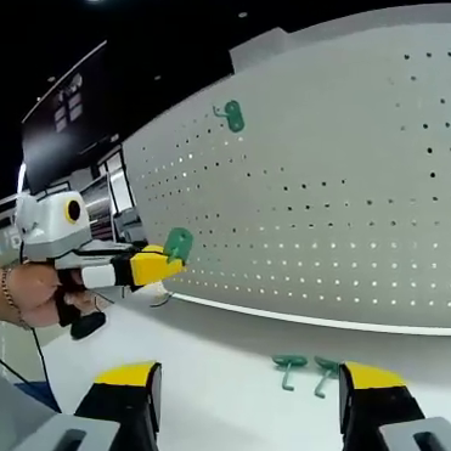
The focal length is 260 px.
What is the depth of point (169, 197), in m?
0.461
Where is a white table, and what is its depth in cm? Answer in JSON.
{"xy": [231, 433], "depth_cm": 21.7}
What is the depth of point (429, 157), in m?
0.205
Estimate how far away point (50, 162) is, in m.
0.708
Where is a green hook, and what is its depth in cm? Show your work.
Position in the image: (178, 242)
Edges: (172, 260), (184, 228)
Size in the image = √((184 - 172)² + (260 - 228)²) = 34 px
Real size ≈ 3.2 cm
Distance from the camera = focal length · real size / size in the image = 260 · 3.2 / 34 = 24.5 cm
